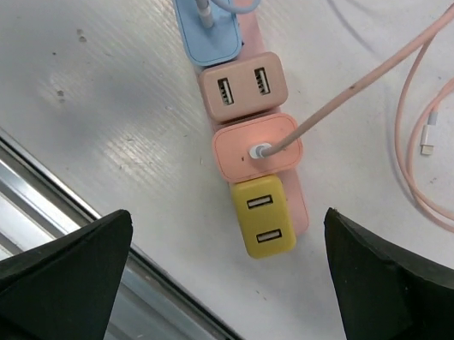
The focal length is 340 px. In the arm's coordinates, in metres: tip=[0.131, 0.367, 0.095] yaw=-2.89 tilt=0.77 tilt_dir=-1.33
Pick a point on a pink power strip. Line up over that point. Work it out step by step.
Pink power strip: at (253, 45)
Going straight down, the gripper lands at: (227, 210)
Offset right in the image ≈ 0.014 m
Offset up in the image ≈ 0.091 m
Image right, in the arm's axes = (cos(yaw), sin(yaw)) = (cos(-2.89), sin(-2.89)) = (-0.969, -0.249)
Image up, in the arm's axes = (-sin(yaw), cos(yaw)) = (0.249, -0.969)
Move = offset right · image right + offset up · image up = 0.014 · (-0.969, -0.249) + 0.091 · (0.249, -0.969) = (0.009, -0.092) m
Goal = tip + move = (0.131, 0.367) + (0.009, -0.092) = (0.140, 0.275) m
Distance to move = √(0.009² + (-0.092)²) = 0.092 m
Lined up already (within 0.02 m)? 0.092 ≥ 0.02, so no
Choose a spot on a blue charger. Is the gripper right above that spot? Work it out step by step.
Blue charger: at (211, 46)
Going straight down, the gripper lands at: (227, 210)
Offset right in the image ≈ -0.007 m
Offset up in the image ≈ 0.079 m
Image right, in the arm's axes = (cos(yaw), sin(yaw)) = (cos(-2.89), sin(-2.89)) = (-0.969, -0.249)
Image up, in the arm's axes = (-sin(yaw), cos(yaw)) = (0.249, -0.969)
Move = offset right · image right + offset up · image up = -0.007 · (-0.969, -0.249) + 0.079 · (0.249, -0.969) = (0.026, -0.075) m
Goal = tip + move = (0.131, 0.367) + (0.026, -0.075) = (0.157, 0.292) m
Distance to move = √(0.026² + (-0.075)²) = 0.079 m
Lined up (within 0.02 m)? 0.079 ≥ 0.02, so no
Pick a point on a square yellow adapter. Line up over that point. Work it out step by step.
Square yellow adapter: at (259, 198)
Going straight down, the gripper lands at: (227, 210)
Offset right in the image ≈ 0.015 m
Offset up in the image ≈ 0.006 m
Image right, in the arm's axes = (cos(yaw), sin(yaw)) = (cos(-2.89), sin(-2.89)) = (-0.969, -0.249)
Image up, in the arm's axes = (-sin(yaw), cos(yaw)) = (0.249, -0.969)
Move = offset right · image right + offset up · image up = 0.015 · (-0.969, -0.249) + 0.006 · (0.249, -0.969) = (-0.013, -0.010) m
Goal = tip + move = (0.131, 0.367) + (-0.013, -0.010) = (0.118, 0.357) m
Distance to move = √((-0.013)² + (-0.010)²) = 0.016 m
Lined up already (within 0.02 m)? 0.016 < 0.02, so yes
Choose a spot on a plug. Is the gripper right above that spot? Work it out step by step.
Plug: at (241, 88)
Going straight down, the gripper lands at: (227, 210)
Offset right in the image ≈ 0.007 m
Offset up in the image ≈ 0.059 m
Image right, in the arm's axes = (cos(yaw), sin(yaw)) = (cos(-2.89), sin(-2.89)) = (-0.969, -0.249)
Image up, in the arm's axes = (-sin(yaw), cos(yaw)) = (0.249, -0.969)
Move = offset right · image right + offset up · image up = 0.007 · (-0.969, -0.249) + 0.059 · (0.249, -0.969) = (0.008, -0.059) m
Goal = tip + move = (0.131, 0.367) + (0.008, -0.059) = (0.139, 0.308) m
Distance to move = √(0.008² + (-0.059)²) = 0.060 m
Lined up (within 0.02 m)? 0.060 ≥ 0.02, so no
